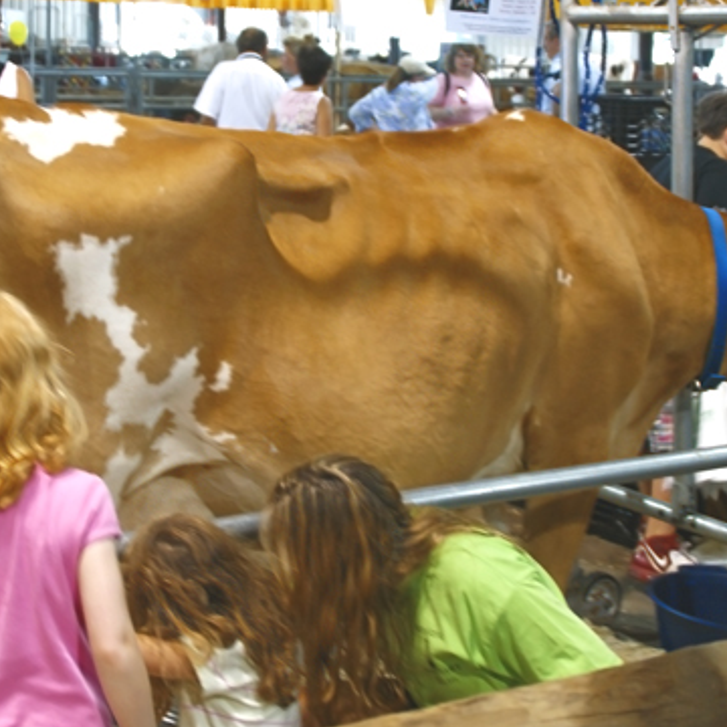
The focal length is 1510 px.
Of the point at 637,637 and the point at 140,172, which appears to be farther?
the point at 637,637

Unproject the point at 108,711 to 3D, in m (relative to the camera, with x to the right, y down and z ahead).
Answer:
(-0.42, 0.58, 2.48)

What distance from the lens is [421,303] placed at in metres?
3.73

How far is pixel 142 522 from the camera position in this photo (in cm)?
342

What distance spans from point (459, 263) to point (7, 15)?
17.1m

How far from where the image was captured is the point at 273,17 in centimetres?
2694

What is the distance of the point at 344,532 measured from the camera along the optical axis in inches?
104

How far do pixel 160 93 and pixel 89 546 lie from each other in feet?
53.0

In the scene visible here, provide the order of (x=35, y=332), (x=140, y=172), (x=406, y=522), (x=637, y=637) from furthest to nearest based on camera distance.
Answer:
(x=637, y=637) > (x=140, y=172) > (x=406, y=522) > (x=35, y=332)

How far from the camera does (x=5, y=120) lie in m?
3.29

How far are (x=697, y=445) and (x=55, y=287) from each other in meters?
2.69

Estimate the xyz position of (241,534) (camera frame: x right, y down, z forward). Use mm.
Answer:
(-256, 357, 3155)

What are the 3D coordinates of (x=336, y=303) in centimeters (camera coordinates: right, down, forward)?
(-7, -14, 361)

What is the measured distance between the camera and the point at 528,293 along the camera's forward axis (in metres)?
3.88

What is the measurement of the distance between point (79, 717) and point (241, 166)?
1459mm

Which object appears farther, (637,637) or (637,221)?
(637,637)

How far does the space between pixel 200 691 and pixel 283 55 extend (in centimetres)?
1786

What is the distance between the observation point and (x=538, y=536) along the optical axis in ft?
13.8

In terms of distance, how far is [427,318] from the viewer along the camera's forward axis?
147 inches

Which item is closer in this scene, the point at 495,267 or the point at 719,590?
the point at 495,267

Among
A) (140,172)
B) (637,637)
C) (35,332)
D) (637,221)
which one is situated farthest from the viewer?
(637,637)

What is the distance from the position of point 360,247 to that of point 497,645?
4.16ft

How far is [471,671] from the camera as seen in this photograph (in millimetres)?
2742
